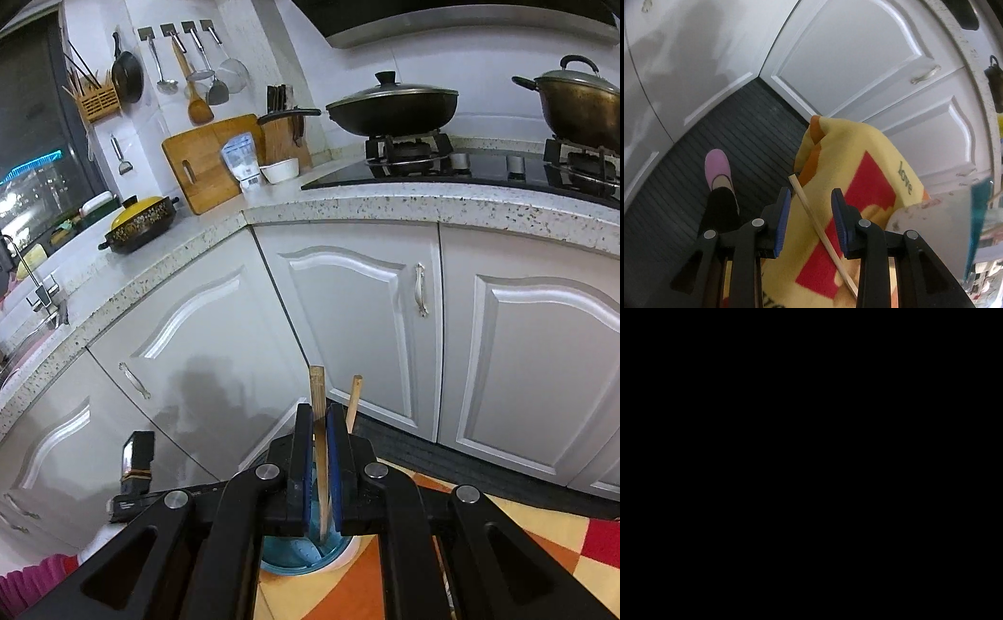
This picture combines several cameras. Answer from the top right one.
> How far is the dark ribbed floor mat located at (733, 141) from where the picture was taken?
Approximately 56.8 cm
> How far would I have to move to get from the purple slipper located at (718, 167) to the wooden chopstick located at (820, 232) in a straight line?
Approximately 46.7 cm
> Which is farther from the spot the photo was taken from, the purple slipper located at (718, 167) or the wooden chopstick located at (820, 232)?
The purple slipper
